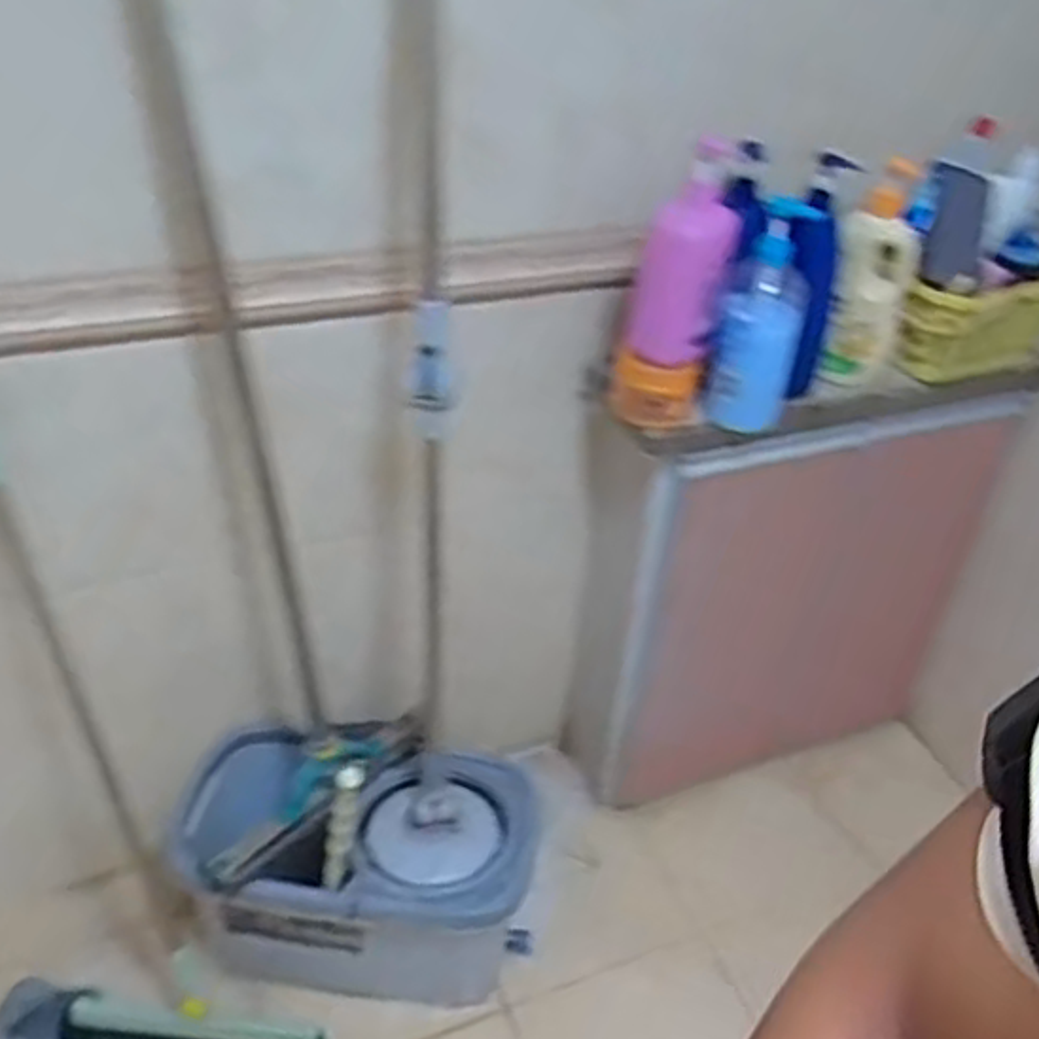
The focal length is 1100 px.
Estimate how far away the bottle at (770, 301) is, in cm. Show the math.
Edge pixels: (783, 197), (735, 434)
Physical size ≈ 26.2 cm
Apparent size = √((783 - 735)² + (434 - 197)²) = 242 px
Depth = focal length × physical size / apparent size = 1100 × 26.2 / 242 = 119.1 cm
